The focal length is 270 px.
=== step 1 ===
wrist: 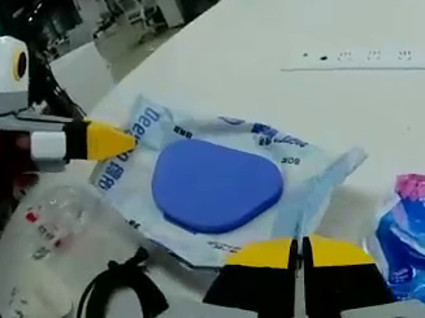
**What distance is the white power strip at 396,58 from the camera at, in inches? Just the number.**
10.5

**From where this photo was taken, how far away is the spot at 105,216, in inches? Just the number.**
12.7

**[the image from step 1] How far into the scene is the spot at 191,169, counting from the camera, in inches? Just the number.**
8.6

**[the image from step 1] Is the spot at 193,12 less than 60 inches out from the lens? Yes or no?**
no

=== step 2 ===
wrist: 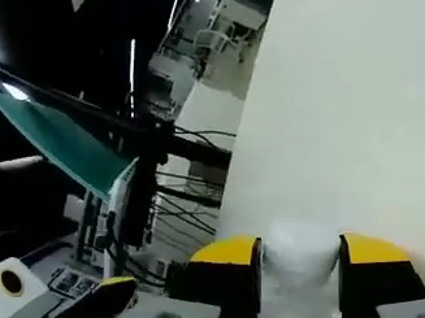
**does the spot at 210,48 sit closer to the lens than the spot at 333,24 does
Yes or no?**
no

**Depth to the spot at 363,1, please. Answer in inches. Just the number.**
7.0

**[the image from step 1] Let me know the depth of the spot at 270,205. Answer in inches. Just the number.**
6.8

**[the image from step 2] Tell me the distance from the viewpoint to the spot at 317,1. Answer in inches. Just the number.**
10.8

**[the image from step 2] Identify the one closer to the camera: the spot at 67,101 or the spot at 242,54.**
spot at 67,101

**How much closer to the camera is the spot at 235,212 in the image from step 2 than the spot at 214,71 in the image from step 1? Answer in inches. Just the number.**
4.5

